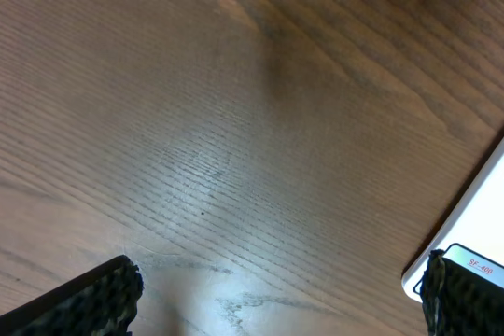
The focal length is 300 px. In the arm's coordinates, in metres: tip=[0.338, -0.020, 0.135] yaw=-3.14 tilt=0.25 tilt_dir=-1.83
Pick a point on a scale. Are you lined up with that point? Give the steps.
Scale: pixel (495, 238)
Spot straight below the gripper: (269, 172)
Error right in the picture ≈ 0.173 m
Error up in the picture ≈ -0.046 m
Picture right, in the arm's axes = (cos(yaw), sin(yaw)) = (cos(-3.14), sin(-3.14)) = (-1.000, -0.002)
Picture up, in the arm's axes = (-sin(yaw), cos(yaw)) = (0.002, -1.000)
Move = error right × picture right + error up × picture up = 0.173 × (-1.000, -0.002) + (-0.046) × (0.002, -1.000) = (-0.173, 0.046) m
Goal = tip + move = (0.338, -0.020) + (-0.173, 0.046) = (0.165, 0.026) m
Length of the move = √((-0.173)² + 0.046²) = 0.179 m
Lined up (within 0.02 m)? 0.179 ≥ 0.02, so no
